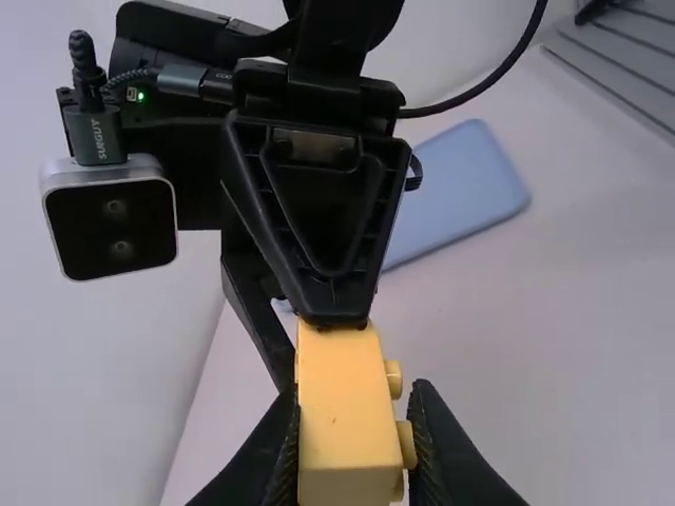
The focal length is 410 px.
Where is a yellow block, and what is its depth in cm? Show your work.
Position in the image: (343, 411)
Endpoints: (299, 413), (393, 411)
Size in the image = √((393 − 299)² + (413 − 411)²) = 94 px
True size ≈ 1.9 cm
Depth = focal length × true size ÷ size in the image = 410 × 1.9 ÷ 94 = 8.3 cm
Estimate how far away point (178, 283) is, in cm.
68.0
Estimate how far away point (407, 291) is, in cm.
50.7
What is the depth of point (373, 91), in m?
0.152
